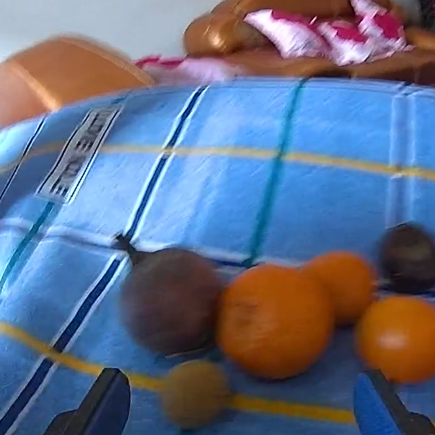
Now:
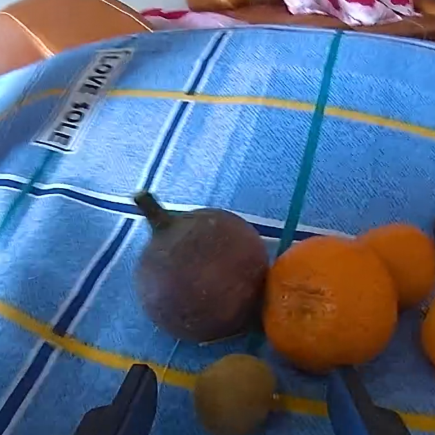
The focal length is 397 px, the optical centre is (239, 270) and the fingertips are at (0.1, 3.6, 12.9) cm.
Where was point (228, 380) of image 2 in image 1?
[186, 382]
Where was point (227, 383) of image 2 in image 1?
[186, 385]
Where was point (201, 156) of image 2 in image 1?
[178, 202]
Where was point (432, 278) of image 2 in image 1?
[368, 295]
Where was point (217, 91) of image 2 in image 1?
[193, 144]
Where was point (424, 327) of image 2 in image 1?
[357, 336]
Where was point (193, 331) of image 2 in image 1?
[161, 345]
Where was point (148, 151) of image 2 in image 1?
[134, 198]
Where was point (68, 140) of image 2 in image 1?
[66, 192]
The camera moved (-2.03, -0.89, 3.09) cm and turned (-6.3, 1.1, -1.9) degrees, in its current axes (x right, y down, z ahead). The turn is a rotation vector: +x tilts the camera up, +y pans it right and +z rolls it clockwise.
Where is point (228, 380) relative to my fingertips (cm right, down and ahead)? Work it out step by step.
Same point in image 1: (186, 382)
Lens distortion: small
Without the rotation = (186, 382) rotated by (6.3, -1.1, 1.9) degrees = (177, 334)
Shift in x = 177 − 228 = -51 px
Pixels from centre = 177 − 239 = -62 px
Depth = (focal length × move right − pixels from centre × move ahead) / shift = (397 × (-2.03) − (-62) × 3.09) / (-51) = (-805.91 − (-191.58)) / (-51) = -614.33 / (-51) = 12.0 cm
Right of the camera = (x − centre x) × depth / focal length = (228 − 239) × 12.0 / 397 = -0.3 cm
Down from the camera = (y − centre y) × depth / focal length = (380 − 270) × 12.0 / 397 = 3.3 cm
From the fingertips = (right, down, depth) − fingertips = (-0.3, 3.3, 12.0) − (0.1, 3.6, 12.9) = (-0.4, -0.3, -0.9) cm
Would the fingertips close on that exact spot? yes
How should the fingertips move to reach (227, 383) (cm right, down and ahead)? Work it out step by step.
Same point in image 1: (186, 385)
Lens distortion: small
Without the rotation = (186, 385) rotated by (6.3, -1.1, 1.9) degrees = (177, 337)
Shift in x = 177 − 227 = -50 px
Pixels from centre = 177 − 239 = -62 px
Depth = (focal length × move right − pixels from centre × move ahead) / shift = (397 × (-2.03) − (-62) × 3.09) / (-50) = (-805.91 − (-191.58)) / (-50) = -614.33 / (-50) = 12.3 cm
Right of the camera = (x − centre x) × depth / focal length = (227 − 239) × 12.3 / 397 = -0.4 cm
Down from the camera = (y − centre y) × depth / focal length = (383 − 270) × 12.3 / 397 = 3.5 cm
From the fingertips = (right, down, depth) − fingertips = (-0.4, 3.5, 12.3) − (0.1, 3.6, 12.9) = (-0.5, -0.1, -0.6) cm
Would the fingertips close on that exact spot? yes
